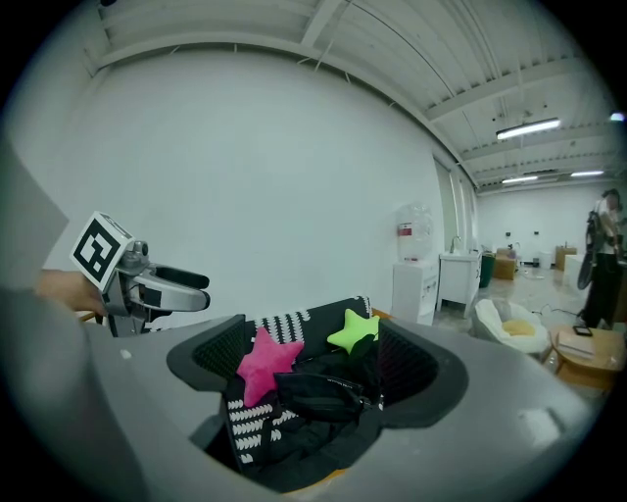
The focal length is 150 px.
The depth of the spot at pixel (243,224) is 0.714 m.
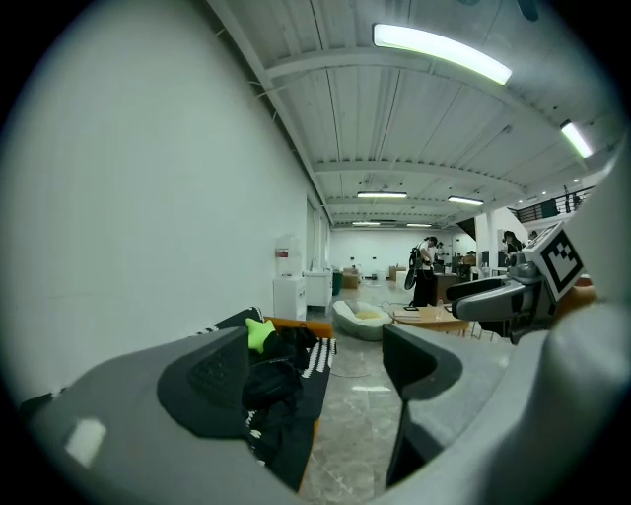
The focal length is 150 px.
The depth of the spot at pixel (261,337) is 0.870 m.
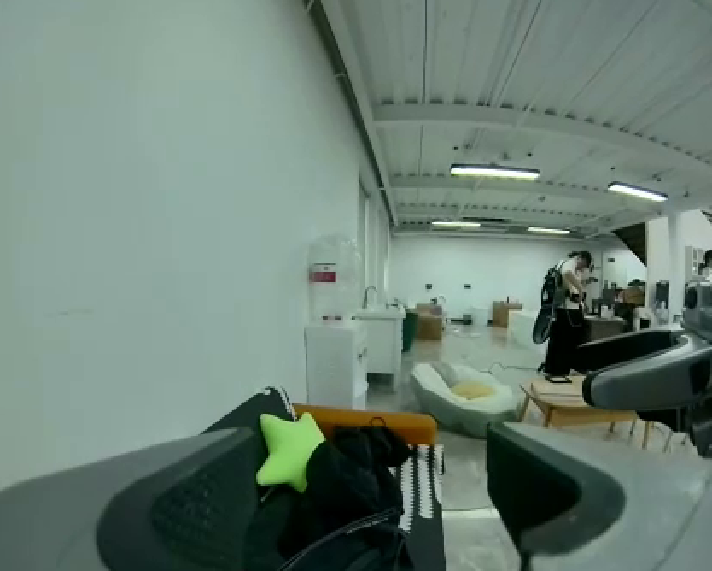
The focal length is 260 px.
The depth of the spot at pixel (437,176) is 3.865 m.
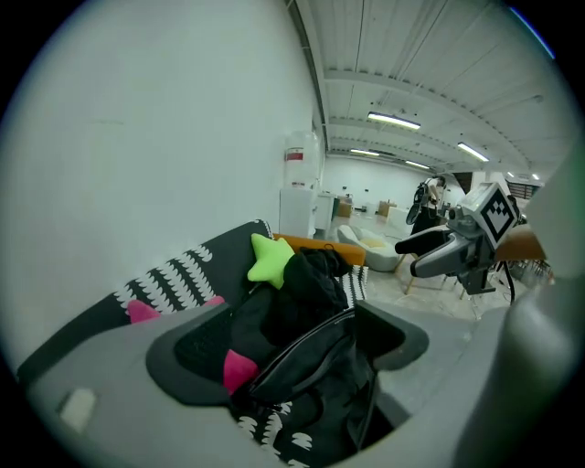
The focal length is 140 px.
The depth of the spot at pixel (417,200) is 2.058 m.
